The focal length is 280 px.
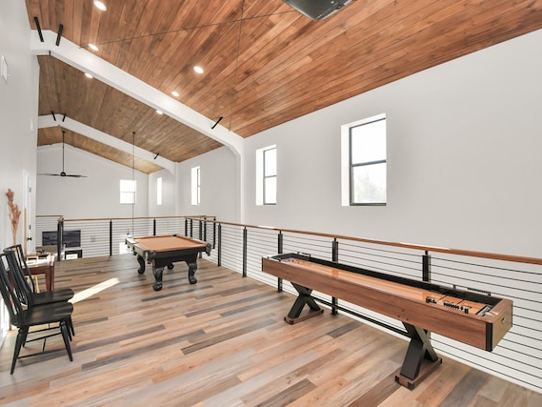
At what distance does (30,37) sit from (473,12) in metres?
6.22

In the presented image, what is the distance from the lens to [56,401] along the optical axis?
200 cm

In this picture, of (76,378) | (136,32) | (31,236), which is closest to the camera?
(76,378)

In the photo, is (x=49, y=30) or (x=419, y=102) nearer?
(x=419, y=102)

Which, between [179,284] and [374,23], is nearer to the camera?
[374,23]

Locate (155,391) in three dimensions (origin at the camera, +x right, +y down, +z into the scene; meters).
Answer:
(-0.85, 1.38, 2.10)

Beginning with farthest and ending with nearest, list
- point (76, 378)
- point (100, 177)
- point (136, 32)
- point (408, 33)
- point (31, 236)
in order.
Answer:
1. point (100, 177)
2. point (31, 236)
3. point (136, 32)
4. point (408, 33)
5. point (76, 378)

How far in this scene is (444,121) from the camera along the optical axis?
10.8ft

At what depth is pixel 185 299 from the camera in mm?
3955

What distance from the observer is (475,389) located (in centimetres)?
209

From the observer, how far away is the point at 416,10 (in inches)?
107

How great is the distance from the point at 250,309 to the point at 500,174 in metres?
3.17

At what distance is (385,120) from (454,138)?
104 cm

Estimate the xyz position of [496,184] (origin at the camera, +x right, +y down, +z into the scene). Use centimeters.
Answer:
(235, -20, 287)

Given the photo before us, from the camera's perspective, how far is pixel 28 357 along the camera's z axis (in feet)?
8.35

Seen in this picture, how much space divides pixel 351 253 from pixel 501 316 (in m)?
2.90

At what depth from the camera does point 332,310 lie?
341cm

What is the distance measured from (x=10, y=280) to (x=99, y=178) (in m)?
11.4

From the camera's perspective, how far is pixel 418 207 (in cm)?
353

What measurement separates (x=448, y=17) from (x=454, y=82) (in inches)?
29.2

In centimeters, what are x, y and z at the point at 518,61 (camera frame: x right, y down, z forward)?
(243, -139, 270)

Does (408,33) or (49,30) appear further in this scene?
(49,30)

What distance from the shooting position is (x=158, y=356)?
8.39ft
